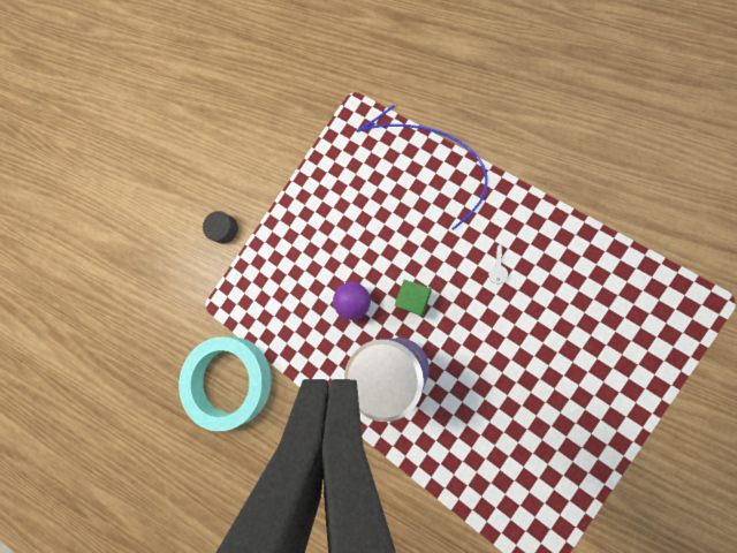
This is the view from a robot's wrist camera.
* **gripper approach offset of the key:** 28 cm.
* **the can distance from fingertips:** 18 cm.
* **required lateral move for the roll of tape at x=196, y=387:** Left.
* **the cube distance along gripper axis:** 26 cm.
